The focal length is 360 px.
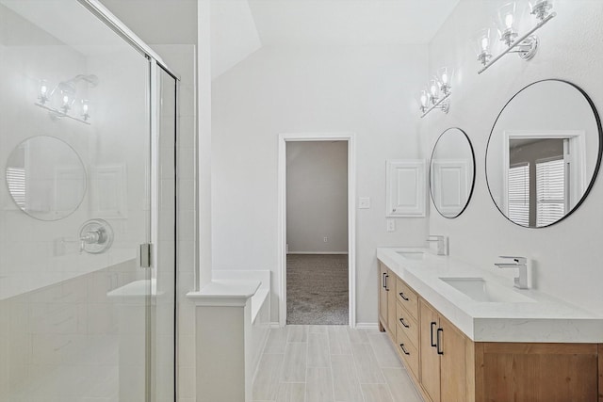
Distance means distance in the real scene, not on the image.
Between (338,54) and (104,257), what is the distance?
3.09 metres

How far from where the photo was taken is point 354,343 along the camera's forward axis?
3.26 m

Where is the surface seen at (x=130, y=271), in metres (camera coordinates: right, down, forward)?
(-0.72, 0.30, 1.50)

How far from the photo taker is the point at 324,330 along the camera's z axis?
11.7ft

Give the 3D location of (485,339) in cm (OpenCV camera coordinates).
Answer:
(72, 54, 141)

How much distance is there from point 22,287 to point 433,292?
172 centimetres

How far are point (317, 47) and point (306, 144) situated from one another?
446 centimetres

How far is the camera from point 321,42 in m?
3.58

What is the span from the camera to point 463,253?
2.73m

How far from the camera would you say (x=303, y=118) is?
364 cm

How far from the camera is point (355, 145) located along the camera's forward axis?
11.8 ft

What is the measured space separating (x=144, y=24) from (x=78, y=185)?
1178 mm

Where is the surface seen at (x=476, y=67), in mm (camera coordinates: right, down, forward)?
(1230, -942, 2529)

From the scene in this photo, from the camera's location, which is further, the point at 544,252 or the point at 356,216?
the point at 356,216

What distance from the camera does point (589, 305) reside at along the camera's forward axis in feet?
4.86

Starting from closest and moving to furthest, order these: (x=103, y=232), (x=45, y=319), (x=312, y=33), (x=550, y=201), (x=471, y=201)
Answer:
(x=45, y=319) → (x=103, y=232) → (x=550, y=201) → (x=471, y=201) → (x=312, y=33)

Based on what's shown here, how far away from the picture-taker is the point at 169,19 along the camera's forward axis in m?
1.91

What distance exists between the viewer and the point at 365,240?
361cm

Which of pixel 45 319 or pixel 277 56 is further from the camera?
pixel 277 56

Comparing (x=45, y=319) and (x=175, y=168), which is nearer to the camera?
(x=45, y=319)

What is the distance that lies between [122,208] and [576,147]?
1942 millimetres

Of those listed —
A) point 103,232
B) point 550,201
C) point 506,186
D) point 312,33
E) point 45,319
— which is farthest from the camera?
point 312,33

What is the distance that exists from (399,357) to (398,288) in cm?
62
